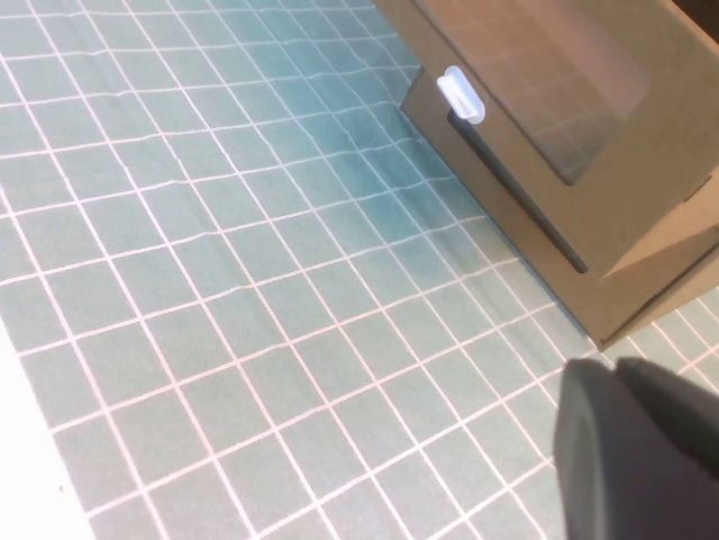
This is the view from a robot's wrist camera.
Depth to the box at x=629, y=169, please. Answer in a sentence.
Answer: The camera sees the box at x=629, y=169 at a depth of 33.2 cm.
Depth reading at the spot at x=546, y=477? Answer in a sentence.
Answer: The estimated depth of the spot at x=546, y=477 from the camera is 44.1 cm.
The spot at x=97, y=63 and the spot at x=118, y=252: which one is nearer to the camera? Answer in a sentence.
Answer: Of the spot at x=97, y=63 and the spot at x=118, y=252, the camera is closer to the spot at x=118, y=252.
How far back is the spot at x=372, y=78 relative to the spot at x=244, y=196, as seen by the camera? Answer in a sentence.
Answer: Along the optical axis, the spot at x=372, y=78 is offset behind the spot at x=244, y=196 by 15.6 cm.
